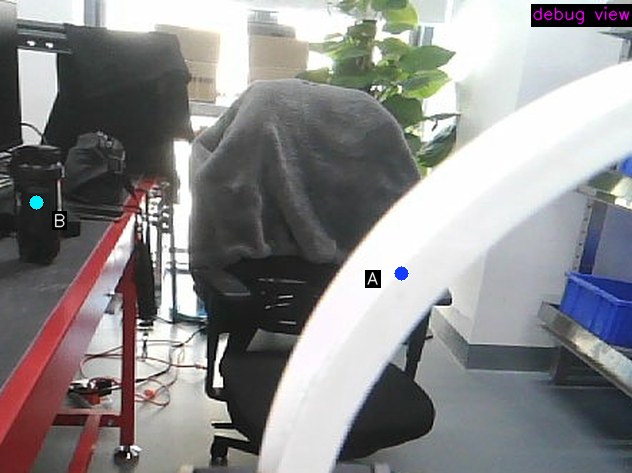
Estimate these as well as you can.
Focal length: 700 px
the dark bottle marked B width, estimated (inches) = 2.9
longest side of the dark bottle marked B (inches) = 8.2
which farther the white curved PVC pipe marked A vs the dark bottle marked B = dark bottle
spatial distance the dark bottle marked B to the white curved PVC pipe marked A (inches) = 48.8
